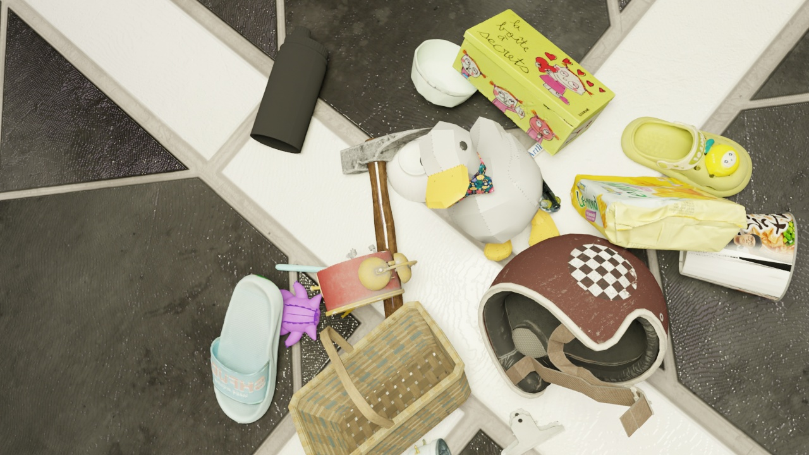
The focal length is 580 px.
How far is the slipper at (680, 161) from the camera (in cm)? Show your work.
Edges: (624, 128), (750, 179)
Physical size parallel to the image plane ≈ 20.0 cm
Size in pixels = √((750 − 624)² + (179 − 128)²) = 136 px
Distance from the camera = focal length × physical size / size in pixels = 580 × 20.0 / 136 = 85.3 cm
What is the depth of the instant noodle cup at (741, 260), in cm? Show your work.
Edges: (679, 256), (796, 256)
Physical size parallel to the image plane ≈ 16.3 cm
Size in pixels = 796 − 679 = 117 px
Distance from the camera = focal length × physical size / size in pixels = 580 × 16.3 / 117 = 80.8 cm
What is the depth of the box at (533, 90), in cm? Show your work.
Edges: (467, 28), (585, 130)
Physical size parallel to the image plane ≈ 23.7 cm
Size in pixels = √((585 − 467)² + (130 − 28)²) = 156 px
Distance from the camera = focal length × physical size / size in pixels = 580 × 23.7 / 156 = 88.1 cm
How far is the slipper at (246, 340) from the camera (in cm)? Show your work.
Edges: (252, 274), (237, 422)
Physical size parallel to the image plane ≈ 22.7 cm
Size in pixels = √((252 − 237)² + (422 − 274)²) = 149 px
Distance from the camera = focal length × physical size / size in pixels = 580 × 22.7 / 149 = 88.4 cm
